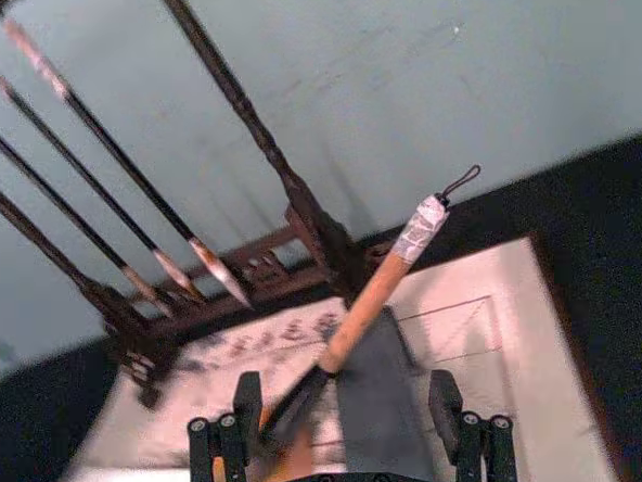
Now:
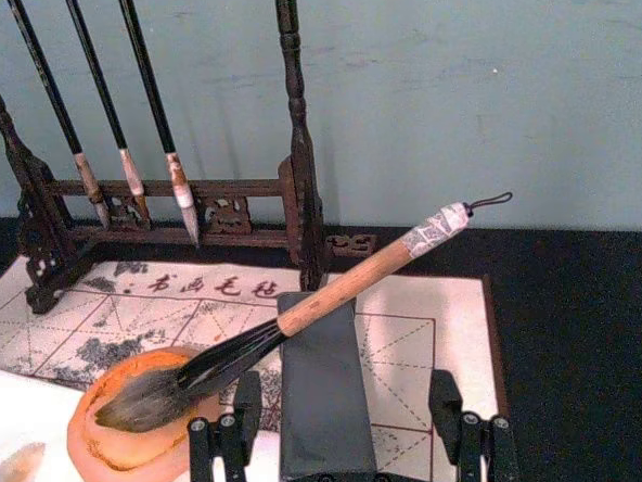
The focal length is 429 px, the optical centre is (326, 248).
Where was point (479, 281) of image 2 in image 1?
[526, 239]
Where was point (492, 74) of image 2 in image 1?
[456, 33]
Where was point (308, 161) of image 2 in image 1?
[308, 198]
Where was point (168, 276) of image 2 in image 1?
[241, 339]
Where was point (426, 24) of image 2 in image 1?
[371, 19]
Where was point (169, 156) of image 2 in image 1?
[192, 243]
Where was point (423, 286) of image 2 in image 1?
[470, 264]
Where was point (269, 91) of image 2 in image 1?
hidden
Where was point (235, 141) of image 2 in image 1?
[255, 197]
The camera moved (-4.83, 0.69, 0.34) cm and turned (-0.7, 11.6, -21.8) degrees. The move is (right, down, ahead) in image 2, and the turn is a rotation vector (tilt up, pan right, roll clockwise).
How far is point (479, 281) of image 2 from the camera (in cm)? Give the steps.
In image 1: (526, 239)
Lens distortion: small
With the camera's turn undone = (526, 239) rotated by (0.7, -11.6, 21.8) degrees = (421, 289)
Shift in x = 421 - 479 = -58 px
Pixels from centre = 421 - 326 = 95 px
Depth = (focal length × move right - pixels from centre × move ahead) / shift = (429 × (-4.83) - 95 × 0.34) / (-58) = (-2072.07 - 32.3) / (-58) = -2104.37 / (-58) = 36.3 cm
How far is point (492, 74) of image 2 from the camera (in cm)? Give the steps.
In image 1: (456, 33)
Lens distortion: small
With the camera's turn undone = (456, 33) rotated by (0.7, -11.6, 21.8) degrees = (435, 83)
Shift in x = 435 - 492 = -57 px
Pixels from centre = 435 - 326 = 109 px
Depth = (focal length × move right - pixels from centre × move ahead) / shift = (429 × (-4.83) - 109 × 0.34) / (-57) = (-2072.07 - 37.06) / (-57) = -2109.13 / (-57) = 37.0 cm
